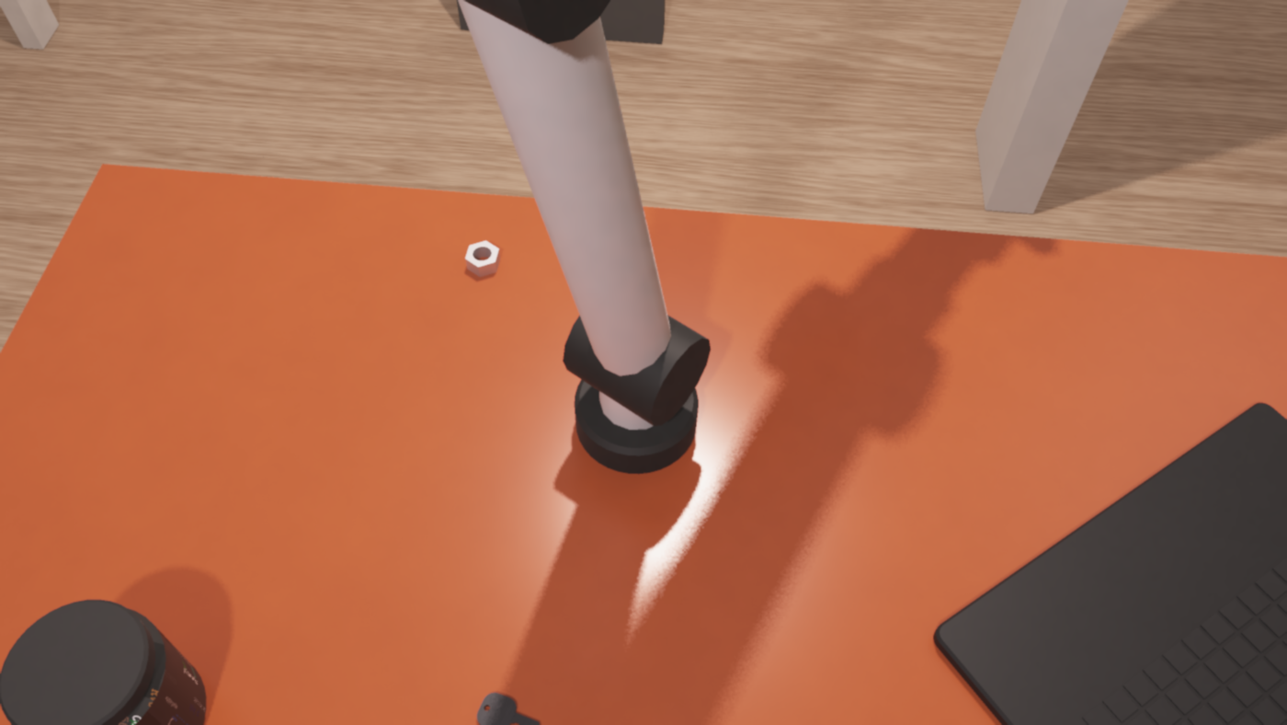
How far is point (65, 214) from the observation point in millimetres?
1944

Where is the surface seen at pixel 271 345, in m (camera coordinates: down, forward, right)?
(-0.014, 0.872, -0.301)

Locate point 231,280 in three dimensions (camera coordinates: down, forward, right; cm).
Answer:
(-6.9, 91.1, -34.8)

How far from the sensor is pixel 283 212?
956 mm

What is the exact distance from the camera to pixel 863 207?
1.98 m

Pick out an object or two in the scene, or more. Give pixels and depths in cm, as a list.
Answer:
- nut [482,252]: 92.4 cm

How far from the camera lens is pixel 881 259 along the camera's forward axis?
3.063 feet

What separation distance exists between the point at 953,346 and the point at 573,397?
31.3 cm

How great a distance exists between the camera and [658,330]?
691mm

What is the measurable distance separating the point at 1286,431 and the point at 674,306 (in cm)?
48.2

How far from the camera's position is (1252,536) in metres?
0.77

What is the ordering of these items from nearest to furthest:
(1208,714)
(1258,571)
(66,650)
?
(66,650) → (1208,714) → (1258,571)

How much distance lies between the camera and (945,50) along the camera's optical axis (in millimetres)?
2242

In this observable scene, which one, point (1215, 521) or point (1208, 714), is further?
point (1215, 521)

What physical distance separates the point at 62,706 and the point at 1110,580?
26.32 inches

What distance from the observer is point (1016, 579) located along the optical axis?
75.1 cm

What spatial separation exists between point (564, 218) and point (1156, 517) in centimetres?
50.6

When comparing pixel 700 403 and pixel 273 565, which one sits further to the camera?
pixel 700 403
